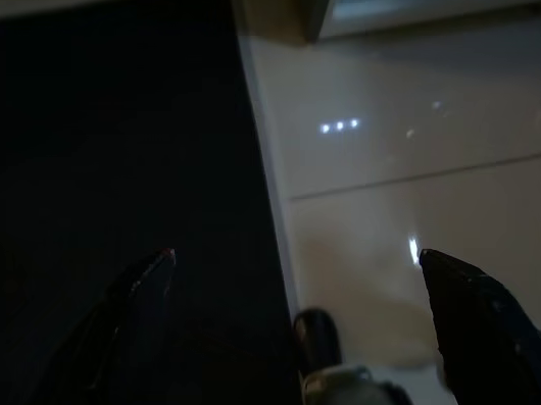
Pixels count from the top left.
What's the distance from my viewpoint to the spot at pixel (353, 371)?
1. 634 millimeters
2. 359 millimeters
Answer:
2. 359 millimeters
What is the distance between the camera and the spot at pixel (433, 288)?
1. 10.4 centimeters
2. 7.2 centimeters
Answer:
1. 10.4 centimeters
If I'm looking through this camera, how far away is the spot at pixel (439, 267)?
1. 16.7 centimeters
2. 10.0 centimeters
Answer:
2. 10.0 centimeters
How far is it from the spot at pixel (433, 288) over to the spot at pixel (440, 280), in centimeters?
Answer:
0.6 centimeters
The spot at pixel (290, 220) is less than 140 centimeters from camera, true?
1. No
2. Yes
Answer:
2. Yes
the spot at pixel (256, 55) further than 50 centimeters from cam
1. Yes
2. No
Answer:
1. Yes
